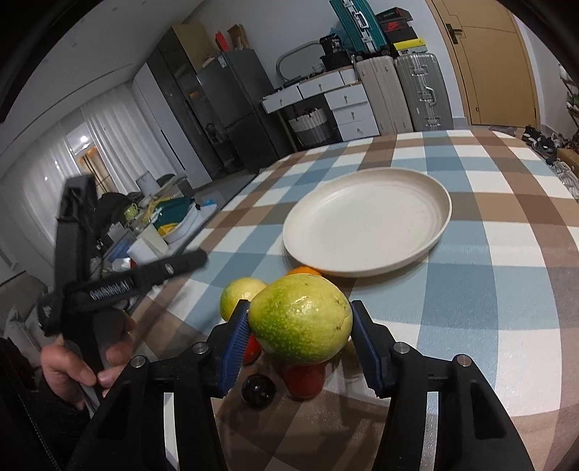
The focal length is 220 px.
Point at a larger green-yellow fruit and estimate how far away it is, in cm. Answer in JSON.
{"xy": [300, 317], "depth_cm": 9.2}
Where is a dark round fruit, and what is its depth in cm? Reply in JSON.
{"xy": [258, 390], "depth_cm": 13.3}
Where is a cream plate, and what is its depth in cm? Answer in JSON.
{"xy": [366, 223], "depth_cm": 25.1}
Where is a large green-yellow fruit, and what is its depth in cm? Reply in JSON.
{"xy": [244, 288], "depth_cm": 18.4}
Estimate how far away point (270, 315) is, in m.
0.095
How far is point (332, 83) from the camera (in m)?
1.429
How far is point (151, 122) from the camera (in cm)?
252.2
